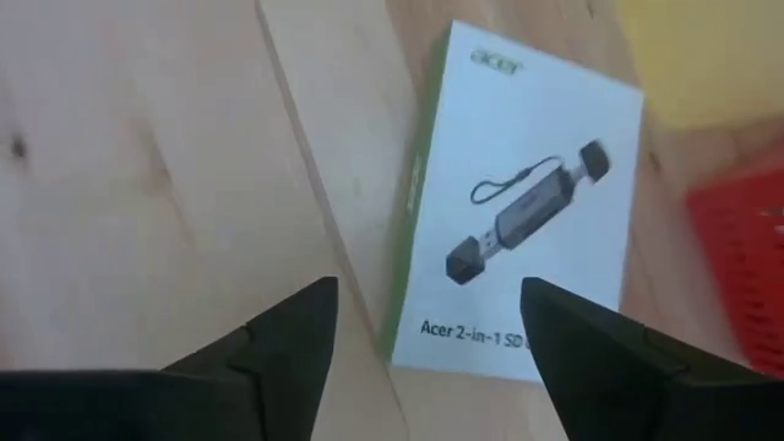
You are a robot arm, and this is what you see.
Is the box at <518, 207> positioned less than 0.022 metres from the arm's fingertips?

no

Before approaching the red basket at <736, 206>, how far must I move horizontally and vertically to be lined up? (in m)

0.127 metres to the right and 0.006 metres up

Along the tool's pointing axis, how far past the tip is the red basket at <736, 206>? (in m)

about 0.054 metres

